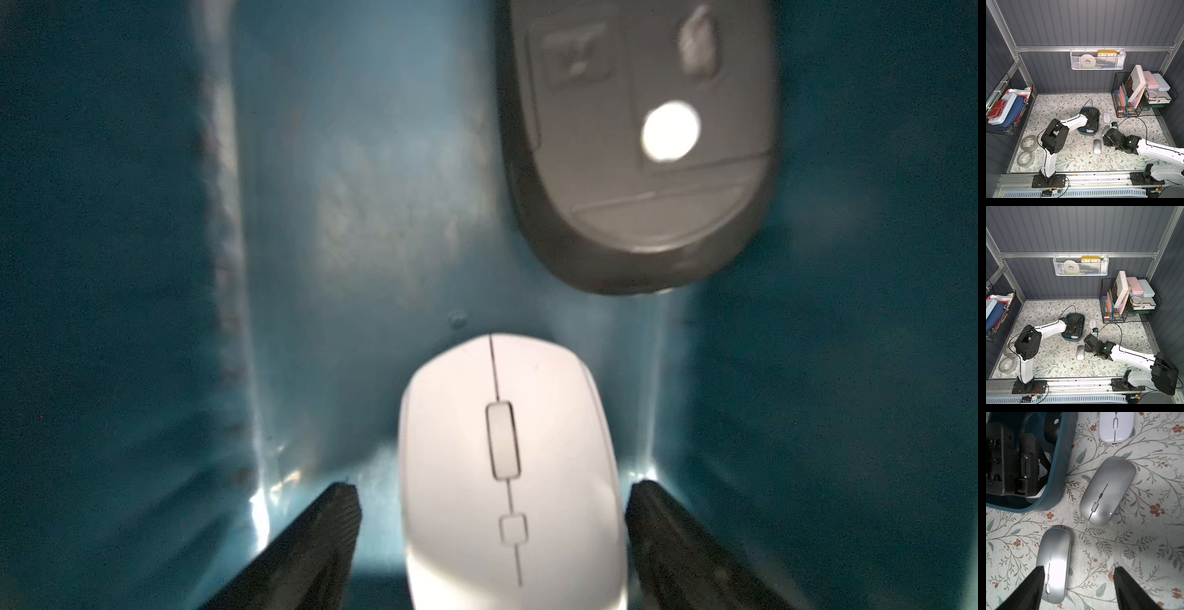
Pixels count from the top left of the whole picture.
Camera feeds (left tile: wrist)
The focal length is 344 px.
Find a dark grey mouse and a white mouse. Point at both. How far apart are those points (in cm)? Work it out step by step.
Dark grey mouse: pixel (636, 148), depth ≈ 6.9 cm
White mouse: pixel (508, 476), depth ≈ 8.4 cm
Gap across the image ≈ 7.3 cm
Depth gap = 8.4 − 6.9 = 1.5 cm
Straight-line distance = √(gap across the image² + depth gap²) = √(7.3² + 1.5²) = 7.5 cm
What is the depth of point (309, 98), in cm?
9.5
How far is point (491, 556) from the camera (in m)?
0.081
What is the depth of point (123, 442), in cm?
7.9
